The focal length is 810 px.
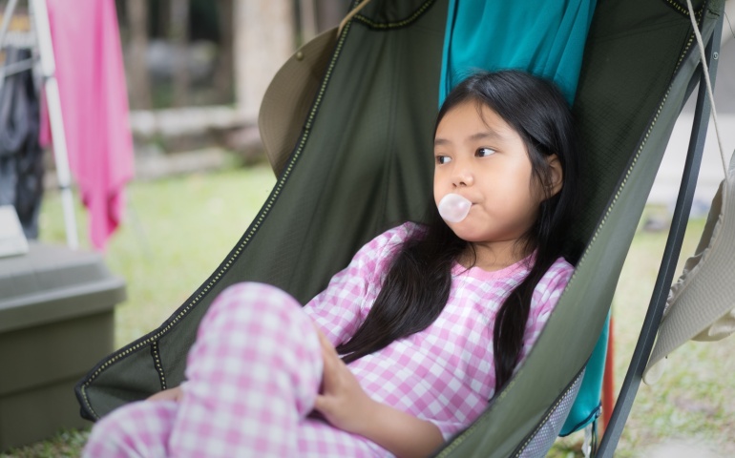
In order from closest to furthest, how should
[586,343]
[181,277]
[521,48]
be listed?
[586,343] → [521,48] → [181,277]

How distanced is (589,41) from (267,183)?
4.82 metres

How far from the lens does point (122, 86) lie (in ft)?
11.2

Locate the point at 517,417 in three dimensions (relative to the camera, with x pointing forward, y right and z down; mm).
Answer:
(1299, 242, 303)

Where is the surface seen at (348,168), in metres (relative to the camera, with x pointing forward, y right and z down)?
(1.93, -0.04, -0.14)

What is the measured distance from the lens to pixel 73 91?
323cm

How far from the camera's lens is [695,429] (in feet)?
7.12

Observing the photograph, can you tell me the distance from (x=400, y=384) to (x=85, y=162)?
93.4 inches

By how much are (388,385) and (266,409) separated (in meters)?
0.39

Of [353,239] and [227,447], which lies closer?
[227,447]

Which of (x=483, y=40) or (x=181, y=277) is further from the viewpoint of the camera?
(x=181, y=277)

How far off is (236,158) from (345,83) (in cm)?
534

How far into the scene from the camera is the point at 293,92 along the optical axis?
1908mm

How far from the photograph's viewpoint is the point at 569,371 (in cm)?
143

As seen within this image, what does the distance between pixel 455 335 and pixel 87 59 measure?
2321 millimetres

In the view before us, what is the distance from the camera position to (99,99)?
3316mm

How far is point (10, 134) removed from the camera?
3316 mm

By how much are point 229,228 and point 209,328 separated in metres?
3.77

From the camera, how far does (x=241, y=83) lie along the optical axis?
7.57 metres

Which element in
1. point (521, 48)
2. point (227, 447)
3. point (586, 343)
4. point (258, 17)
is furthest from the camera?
point (258, 17)

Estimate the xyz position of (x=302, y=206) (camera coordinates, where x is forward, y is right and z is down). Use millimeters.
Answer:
(1807, -146, -50)

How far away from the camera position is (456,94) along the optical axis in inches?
64.7
